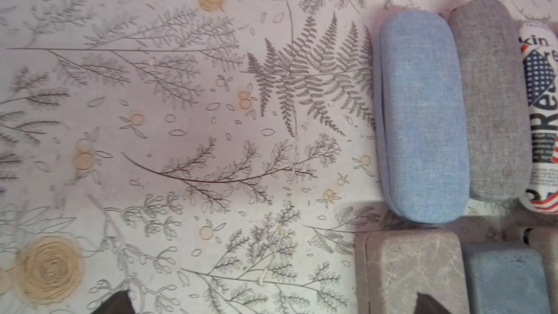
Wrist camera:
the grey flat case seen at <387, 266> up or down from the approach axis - Down.
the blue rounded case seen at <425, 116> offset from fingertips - 10.6 centimeters right, 1.3 centimeters up and 12.9 centimeters forward.
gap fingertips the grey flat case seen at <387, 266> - 11.6 centimeters.
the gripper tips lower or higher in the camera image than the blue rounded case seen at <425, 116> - Lower.
